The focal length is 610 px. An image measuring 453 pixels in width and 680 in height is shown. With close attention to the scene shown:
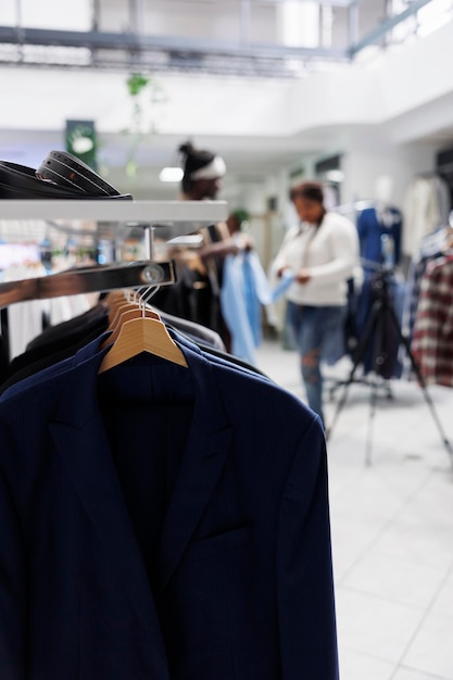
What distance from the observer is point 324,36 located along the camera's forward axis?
7852 millimetres

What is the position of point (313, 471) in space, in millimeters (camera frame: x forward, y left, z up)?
(1042, -148, -225)

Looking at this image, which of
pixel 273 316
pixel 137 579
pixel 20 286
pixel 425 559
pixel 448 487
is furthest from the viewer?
pixel 273 316

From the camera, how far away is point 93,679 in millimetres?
1040

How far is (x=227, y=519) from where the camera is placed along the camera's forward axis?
1064 mm

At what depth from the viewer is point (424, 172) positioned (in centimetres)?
807

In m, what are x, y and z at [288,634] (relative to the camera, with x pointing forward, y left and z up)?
(1.05, -0.11, -0.51)

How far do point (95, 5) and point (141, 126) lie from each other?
1597mm

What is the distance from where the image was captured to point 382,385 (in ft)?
17.6

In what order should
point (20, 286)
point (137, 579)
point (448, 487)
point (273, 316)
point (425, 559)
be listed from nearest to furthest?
point (137, 579) < point (20, 286) < point (425, 559) < point (448, 487) < point (273, 316)

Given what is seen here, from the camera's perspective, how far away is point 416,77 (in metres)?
6.21

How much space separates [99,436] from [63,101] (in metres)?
6.78

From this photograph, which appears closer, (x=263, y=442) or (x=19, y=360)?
(x=263, y=442)

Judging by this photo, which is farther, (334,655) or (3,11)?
(3,11)

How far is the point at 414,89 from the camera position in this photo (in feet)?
20.6

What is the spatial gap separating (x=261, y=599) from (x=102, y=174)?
24.1 ft

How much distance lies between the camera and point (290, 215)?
27.8 ft

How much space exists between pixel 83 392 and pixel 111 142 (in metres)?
7.17

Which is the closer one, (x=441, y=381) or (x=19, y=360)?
(x=19, y=360)

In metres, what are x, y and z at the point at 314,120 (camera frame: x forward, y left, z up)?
(7.16, -1.03, 2.58)

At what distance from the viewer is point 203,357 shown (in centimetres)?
104

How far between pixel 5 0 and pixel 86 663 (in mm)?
7594

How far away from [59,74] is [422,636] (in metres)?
6.73
